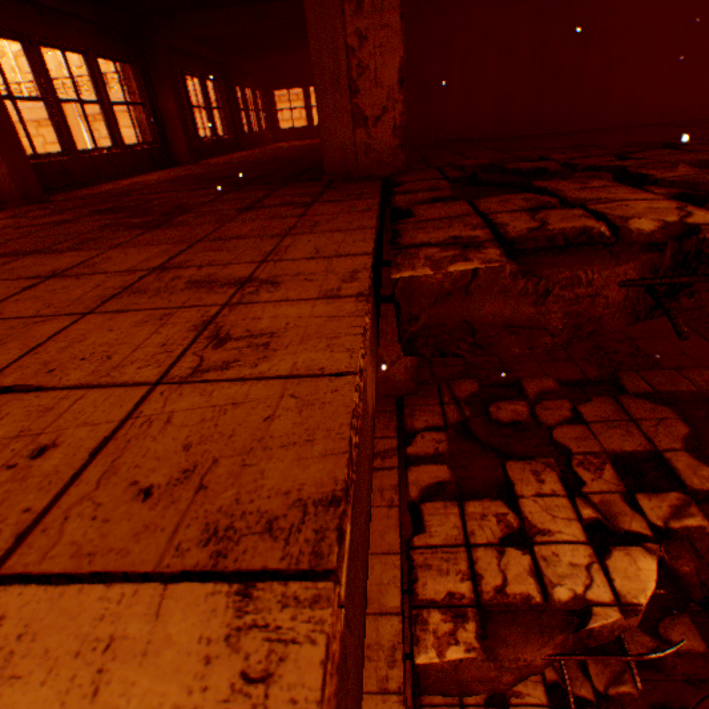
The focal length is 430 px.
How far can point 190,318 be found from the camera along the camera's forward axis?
156cm

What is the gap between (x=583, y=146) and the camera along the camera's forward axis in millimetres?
5725

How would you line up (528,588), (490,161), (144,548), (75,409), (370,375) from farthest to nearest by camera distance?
1. (490,161)
2. (528,588)
3. (370,375)
4. (75,409)
5. (144,548)

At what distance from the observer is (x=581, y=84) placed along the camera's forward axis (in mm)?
8314

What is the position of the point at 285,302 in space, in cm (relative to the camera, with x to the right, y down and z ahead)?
(-26, -20, 161)

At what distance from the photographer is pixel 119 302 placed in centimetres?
180

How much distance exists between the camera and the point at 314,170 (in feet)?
20.0

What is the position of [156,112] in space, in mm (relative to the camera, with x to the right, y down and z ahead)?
(-4190, -5141, 9166)

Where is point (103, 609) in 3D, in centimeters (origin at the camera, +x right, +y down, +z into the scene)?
(-35, 36, 62)

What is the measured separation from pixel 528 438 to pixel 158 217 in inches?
183

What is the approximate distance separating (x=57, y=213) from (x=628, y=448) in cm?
665

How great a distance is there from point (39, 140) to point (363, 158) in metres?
46.3

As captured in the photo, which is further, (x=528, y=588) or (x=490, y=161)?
(x=490, y=161)

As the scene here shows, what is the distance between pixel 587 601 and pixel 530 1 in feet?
31.9

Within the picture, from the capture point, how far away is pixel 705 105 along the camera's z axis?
8314 millimetres

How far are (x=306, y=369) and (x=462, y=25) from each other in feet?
31.5

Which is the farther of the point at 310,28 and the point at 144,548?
the point at 310,28

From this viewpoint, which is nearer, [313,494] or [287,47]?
[313,494]

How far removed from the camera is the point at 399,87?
4376 millimetres

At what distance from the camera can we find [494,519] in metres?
4.16

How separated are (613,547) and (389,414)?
294 centimetres

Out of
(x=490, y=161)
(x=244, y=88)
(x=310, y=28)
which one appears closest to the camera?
(x=310, y=28)

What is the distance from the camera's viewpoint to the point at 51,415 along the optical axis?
3.55ft
